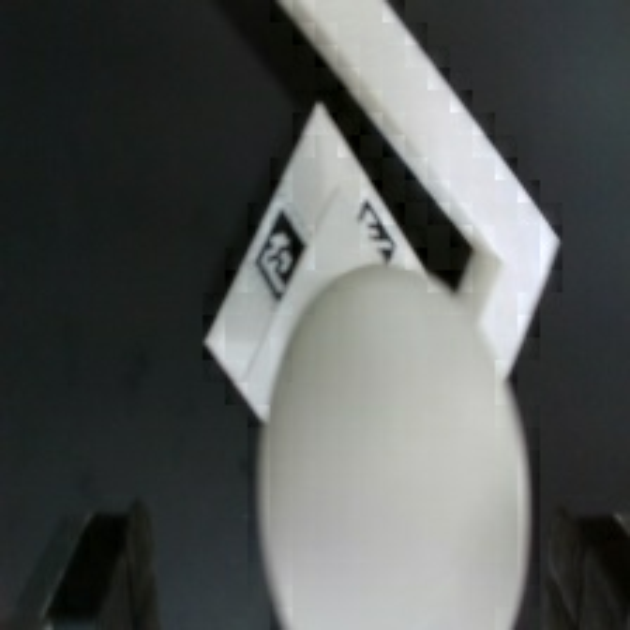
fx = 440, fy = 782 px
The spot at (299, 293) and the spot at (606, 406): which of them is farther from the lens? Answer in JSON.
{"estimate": "spot at (606, 406)"}
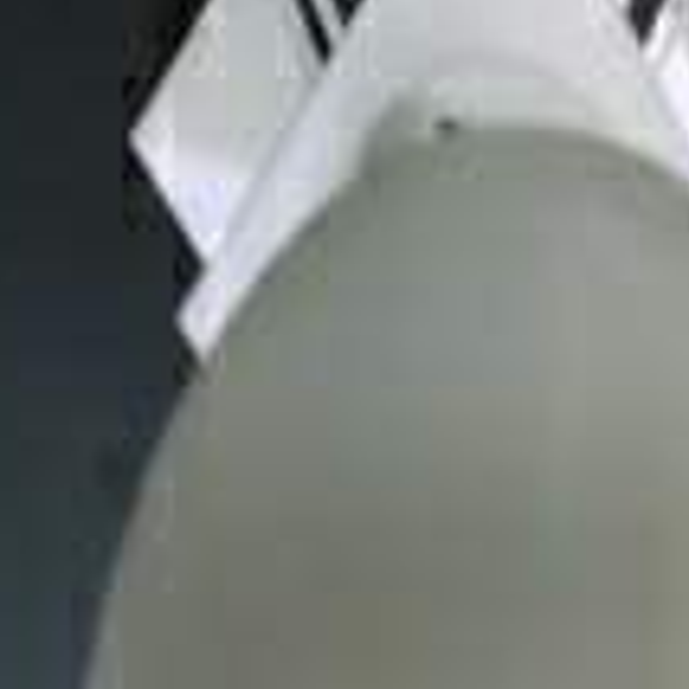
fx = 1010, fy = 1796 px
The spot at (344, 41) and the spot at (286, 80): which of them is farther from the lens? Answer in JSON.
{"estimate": "spot at (286, 80)"}
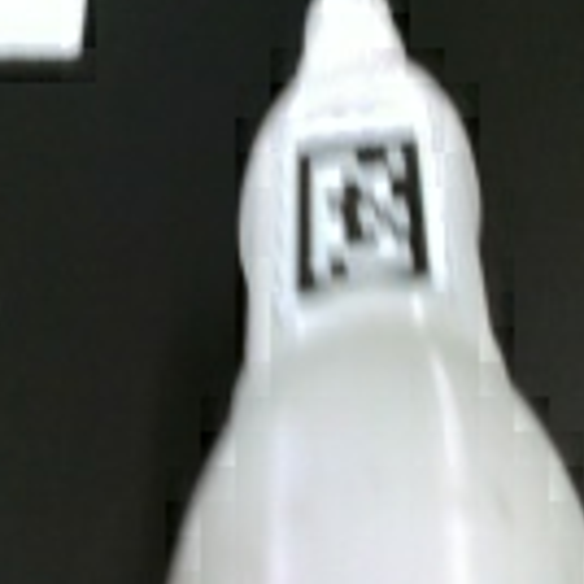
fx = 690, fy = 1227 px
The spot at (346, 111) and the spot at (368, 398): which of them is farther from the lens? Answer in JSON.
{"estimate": "spot at (346, 111)"}
